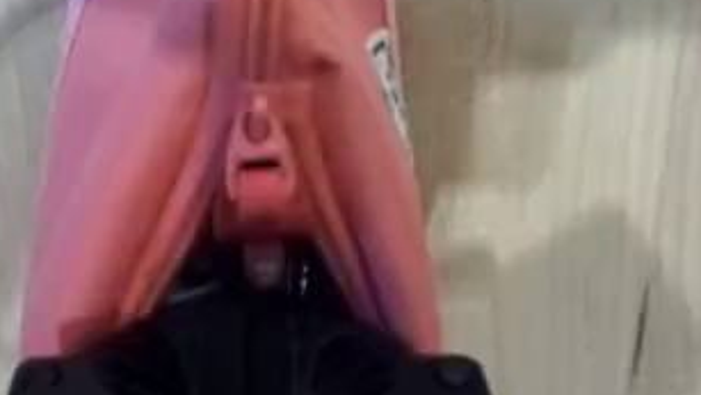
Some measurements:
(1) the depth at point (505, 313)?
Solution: 26.1 cm
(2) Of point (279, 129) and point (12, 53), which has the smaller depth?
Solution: point (279, 129)
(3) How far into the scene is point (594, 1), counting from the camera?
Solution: 23.5 cm
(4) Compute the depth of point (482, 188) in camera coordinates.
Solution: 24.9 cm
